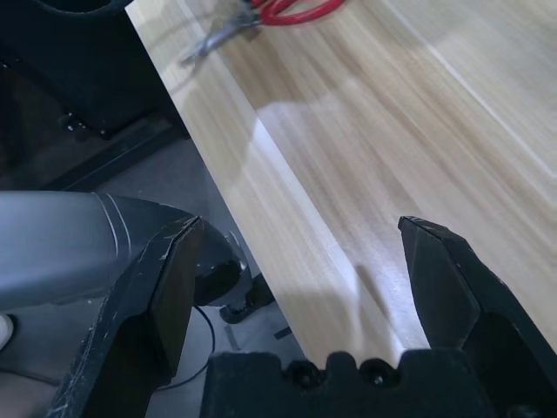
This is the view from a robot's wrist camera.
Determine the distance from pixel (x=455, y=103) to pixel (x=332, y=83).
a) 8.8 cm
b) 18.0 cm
a) 8.8 cm

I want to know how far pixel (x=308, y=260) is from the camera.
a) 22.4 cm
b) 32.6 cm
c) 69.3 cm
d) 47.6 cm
a) 22.4 cm

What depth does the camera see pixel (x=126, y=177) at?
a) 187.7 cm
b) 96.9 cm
b) 96.9 cm

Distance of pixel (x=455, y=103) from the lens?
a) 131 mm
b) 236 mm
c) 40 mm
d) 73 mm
b) 236 mm

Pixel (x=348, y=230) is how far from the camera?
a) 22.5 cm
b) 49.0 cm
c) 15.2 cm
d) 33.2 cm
a) 22.5 cm

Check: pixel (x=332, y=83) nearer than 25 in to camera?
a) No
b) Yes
b) Yes

